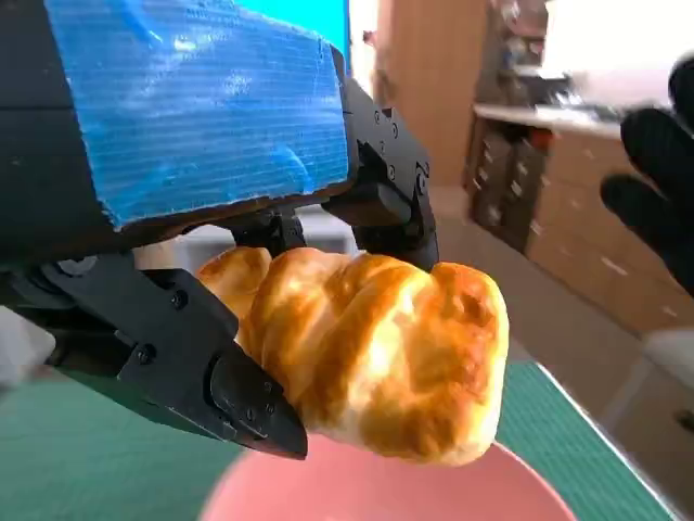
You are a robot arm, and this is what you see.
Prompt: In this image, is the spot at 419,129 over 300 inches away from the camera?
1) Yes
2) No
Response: 2) No

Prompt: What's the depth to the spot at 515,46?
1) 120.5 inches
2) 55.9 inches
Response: 1) 120.5 inches

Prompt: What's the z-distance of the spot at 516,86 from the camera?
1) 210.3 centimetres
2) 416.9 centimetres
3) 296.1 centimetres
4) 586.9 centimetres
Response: 3) 296.1 centimetres

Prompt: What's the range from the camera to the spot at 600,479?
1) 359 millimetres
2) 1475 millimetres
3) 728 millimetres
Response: 1) 359 millimetres

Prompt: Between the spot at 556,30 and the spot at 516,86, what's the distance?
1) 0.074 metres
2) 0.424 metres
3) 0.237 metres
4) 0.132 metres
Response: 2) 0.424 metres

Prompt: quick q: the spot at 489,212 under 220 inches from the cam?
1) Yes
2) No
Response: 1) Yes

